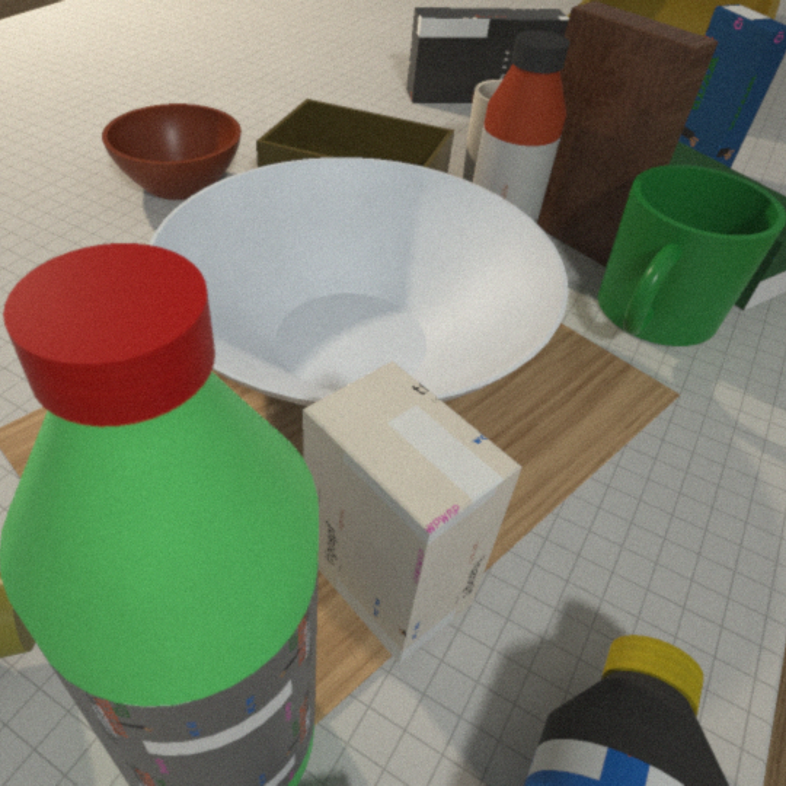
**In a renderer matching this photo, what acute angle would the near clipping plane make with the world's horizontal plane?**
45°

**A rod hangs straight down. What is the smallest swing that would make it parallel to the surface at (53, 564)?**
28°

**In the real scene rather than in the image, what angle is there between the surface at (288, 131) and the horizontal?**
90°

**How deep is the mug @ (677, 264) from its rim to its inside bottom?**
72 mm

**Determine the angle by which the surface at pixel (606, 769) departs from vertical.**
65°

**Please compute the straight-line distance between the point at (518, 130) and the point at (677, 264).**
121 mm

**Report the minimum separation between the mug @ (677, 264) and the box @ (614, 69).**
5 mm

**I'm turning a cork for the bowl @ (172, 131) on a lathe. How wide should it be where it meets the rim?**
90 mm

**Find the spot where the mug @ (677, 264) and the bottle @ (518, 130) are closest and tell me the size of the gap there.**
55 mm

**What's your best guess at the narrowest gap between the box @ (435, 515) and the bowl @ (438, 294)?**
5 mm

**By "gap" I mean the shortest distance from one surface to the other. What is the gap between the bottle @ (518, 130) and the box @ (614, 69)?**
6 mm

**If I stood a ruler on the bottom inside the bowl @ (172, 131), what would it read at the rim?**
36 mm

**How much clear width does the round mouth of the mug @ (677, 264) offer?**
71 mm

